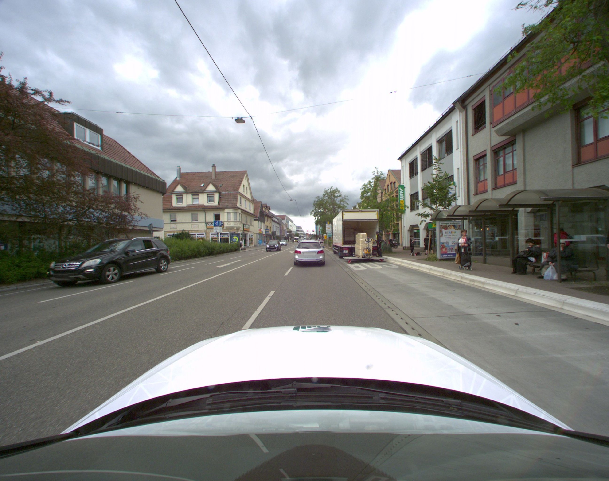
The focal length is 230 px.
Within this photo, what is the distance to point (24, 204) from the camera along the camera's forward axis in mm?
10624

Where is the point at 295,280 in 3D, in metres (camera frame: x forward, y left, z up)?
(8.64, 0.51, -1.53)

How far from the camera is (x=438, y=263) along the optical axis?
11.3 meters

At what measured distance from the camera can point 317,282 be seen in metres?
8.08

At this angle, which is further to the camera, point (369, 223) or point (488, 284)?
point (369, 223)

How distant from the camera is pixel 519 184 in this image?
11334 mm

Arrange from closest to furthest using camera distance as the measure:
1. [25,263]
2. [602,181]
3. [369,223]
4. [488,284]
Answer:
[488,284], [602,181], [25,263], [369,223]

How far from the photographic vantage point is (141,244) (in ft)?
39.9

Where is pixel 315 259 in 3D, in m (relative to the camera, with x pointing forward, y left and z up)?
(12.28, -0.36, -1.09)

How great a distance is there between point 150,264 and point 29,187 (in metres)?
7.11

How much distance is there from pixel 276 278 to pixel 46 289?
7.95 meters

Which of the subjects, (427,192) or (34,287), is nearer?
(34,287)

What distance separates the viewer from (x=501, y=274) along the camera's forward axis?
782 cm

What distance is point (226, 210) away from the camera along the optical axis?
39.0 metres

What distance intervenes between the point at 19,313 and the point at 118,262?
427 cm

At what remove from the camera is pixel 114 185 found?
19.5 meters

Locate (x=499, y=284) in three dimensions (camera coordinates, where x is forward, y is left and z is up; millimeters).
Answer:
(6057, -5079, -1182)

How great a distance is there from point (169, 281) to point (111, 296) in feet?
7.12

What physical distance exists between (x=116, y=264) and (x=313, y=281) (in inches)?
304

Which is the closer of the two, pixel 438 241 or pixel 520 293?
pixel 520 293

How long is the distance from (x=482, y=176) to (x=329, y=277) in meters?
12.9

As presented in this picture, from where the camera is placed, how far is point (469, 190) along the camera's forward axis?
15.0m

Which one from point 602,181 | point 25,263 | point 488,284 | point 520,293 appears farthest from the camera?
point 25,263
